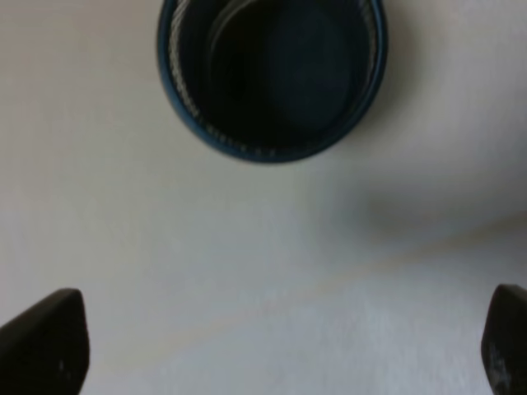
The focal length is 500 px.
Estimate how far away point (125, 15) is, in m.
0.288
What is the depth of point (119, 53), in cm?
29.1
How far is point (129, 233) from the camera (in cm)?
30.5
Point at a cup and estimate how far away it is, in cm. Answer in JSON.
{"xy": [272, 74], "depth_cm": 28.5}
